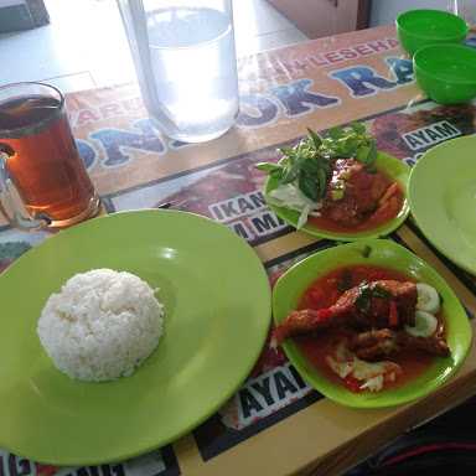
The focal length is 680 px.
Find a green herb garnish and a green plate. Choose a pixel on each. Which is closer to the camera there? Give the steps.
Green herb garnish: pixel (321, 159), depth ≈ 68.9 cm
Green plate: pixel (384, 259), depth ≈ 61.9 cm
Depths: 61.9 < 68.9
Closer: green plate
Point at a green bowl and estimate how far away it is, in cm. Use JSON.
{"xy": [453, 72], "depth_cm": 87.0}
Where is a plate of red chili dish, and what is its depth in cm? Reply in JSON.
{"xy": [370, 324], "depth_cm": 57.2}
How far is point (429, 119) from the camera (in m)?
0.832
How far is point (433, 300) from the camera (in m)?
0.585
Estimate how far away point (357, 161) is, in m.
0.707
